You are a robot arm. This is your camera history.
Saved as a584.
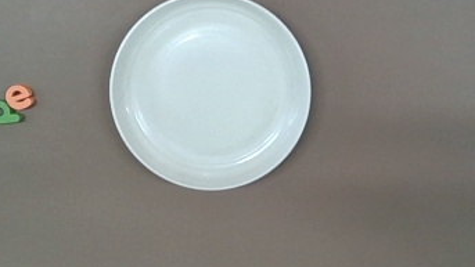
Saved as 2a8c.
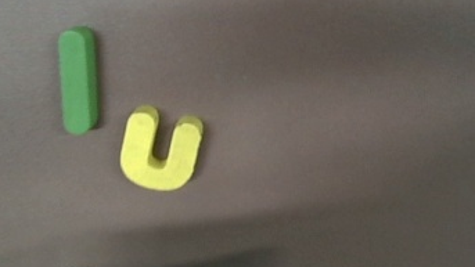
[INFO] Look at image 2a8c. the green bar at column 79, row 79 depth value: 163 mm.
